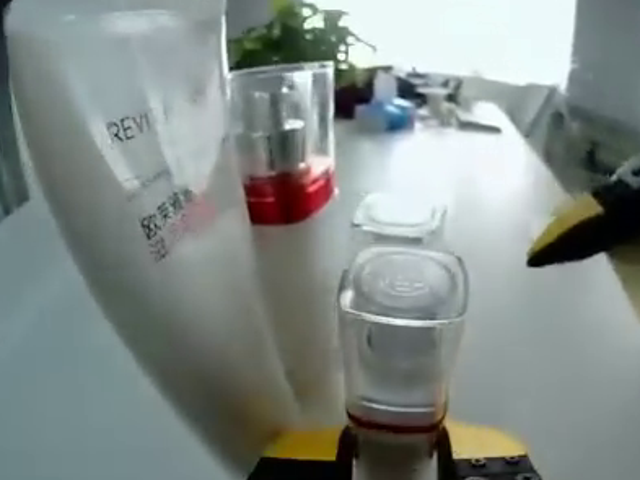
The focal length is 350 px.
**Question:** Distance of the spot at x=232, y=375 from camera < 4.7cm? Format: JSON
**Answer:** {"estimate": false}

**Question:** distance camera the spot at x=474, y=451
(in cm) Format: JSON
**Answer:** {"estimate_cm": 7.3}

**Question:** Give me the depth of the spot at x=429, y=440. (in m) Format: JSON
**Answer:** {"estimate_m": 0.083}

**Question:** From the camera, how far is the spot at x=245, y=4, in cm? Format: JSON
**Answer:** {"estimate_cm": 203.3}

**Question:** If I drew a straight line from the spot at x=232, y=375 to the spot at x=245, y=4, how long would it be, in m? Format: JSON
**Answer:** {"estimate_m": 2.679}

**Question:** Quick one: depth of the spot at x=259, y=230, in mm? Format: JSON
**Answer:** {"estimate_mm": 107}

